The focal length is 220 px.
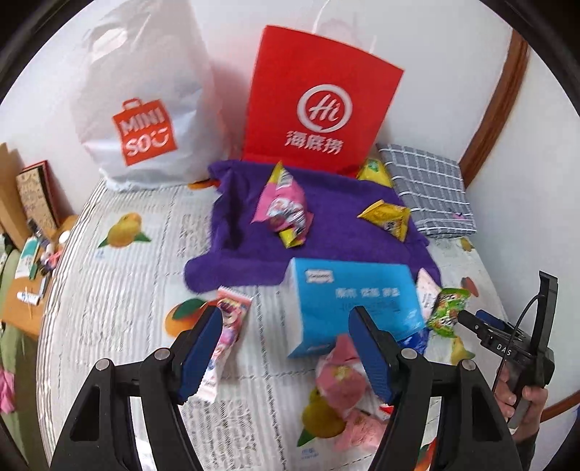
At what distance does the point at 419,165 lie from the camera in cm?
45.3

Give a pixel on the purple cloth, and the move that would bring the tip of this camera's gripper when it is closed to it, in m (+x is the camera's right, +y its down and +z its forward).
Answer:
[337, 225], offset (0.084, -0.078, 0.222)

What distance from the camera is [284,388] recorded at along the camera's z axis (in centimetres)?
19.3

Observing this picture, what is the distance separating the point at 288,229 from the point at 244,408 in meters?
0.211

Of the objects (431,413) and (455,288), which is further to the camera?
(455,288)

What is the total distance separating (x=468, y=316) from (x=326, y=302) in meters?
0.204

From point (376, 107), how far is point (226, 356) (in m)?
0.403

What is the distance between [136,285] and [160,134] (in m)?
0.204

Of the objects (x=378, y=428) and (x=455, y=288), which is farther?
(x=455, y=288)

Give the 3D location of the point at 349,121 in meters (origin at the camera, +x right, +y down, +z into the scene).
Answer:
(0.103, -0.212, 0.307)

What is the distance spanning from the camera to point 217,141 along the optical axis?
0.305m

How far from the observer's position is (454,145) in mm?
491

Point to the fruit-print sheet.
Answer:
[120,290]

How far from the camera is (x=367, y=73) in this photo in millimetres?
237

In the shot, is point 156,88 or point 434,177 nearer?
point 156,88

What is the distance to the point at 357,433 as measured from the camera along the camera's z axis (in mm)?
154

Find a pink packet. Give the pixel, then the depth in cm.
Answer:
(281, 207), 24.6 cm

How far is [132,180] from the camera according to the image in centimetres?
28.8

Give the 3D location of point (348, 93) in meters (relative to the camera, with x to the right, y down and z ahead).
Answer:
(0.095, -0.241, 0.266)

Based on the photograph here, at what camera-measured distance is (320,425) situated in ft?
0.562
